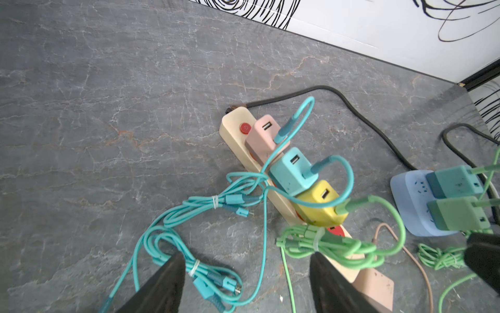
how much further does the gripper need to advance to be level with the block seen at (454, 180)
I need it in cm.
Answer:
16.0 cm.
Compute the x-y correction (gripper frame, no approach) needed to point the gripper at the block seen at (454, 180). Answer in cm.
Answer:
Right: 31.4 cm, down: 5.9 cm.
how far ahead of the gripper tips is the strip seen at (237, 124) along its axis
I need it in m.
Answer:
0.172 m.
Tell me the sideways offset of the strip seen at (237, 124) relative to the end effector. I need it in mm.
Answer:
Left: 15 mm.
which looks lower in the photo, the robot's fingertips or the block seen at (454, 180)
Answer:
The robot's fingertips.
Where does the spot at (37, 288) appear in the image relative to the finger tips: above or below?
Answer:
Below.
